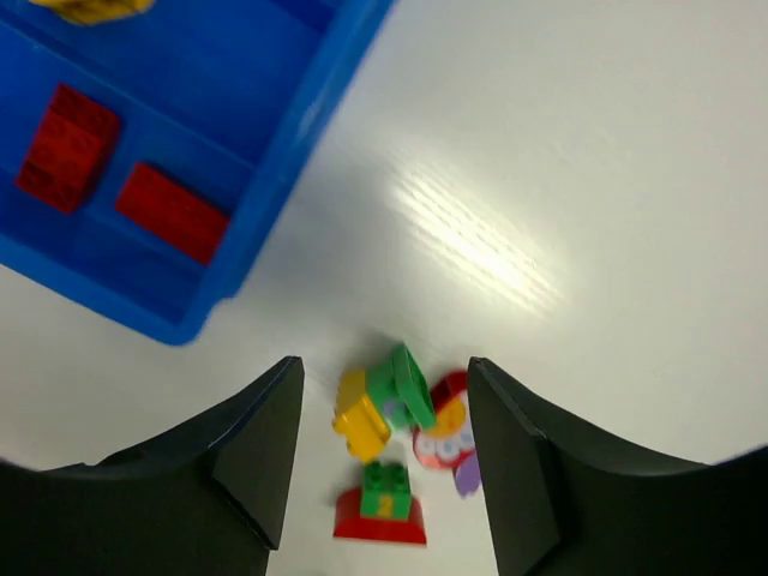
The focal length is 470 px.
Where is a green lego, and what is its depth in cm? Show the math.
Location: (385, 501)
Edge pixels: (384, 519), (389, 464)
Apparent span = √((389 − 384)² + (519 − 464)²) = 55 px
Real span ≈ 3.5 cm
Distance from the camera = focal length × real span / apparent span = 470 × 3.5 / 55 = 29.9 cm
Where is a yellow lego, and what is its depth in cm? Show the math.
Location: (358, 420)
Edge pixels: (333, 428), (375, 410)
Apparent span = √((375 − 333)² + (428 − 410)²) = 46 px
Real span ≈ 2.6 cm
Distance from the camera = focal length × real span / apparent span = 470 × 2.6 / 46 = 26.6 cm
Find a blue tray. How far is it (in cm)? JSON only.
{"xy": [222, 90], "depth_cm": 27.0}
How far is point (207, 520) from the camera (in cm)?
7.0
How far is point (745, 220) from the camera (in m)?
0.306
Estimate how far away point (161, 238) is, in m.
0.272
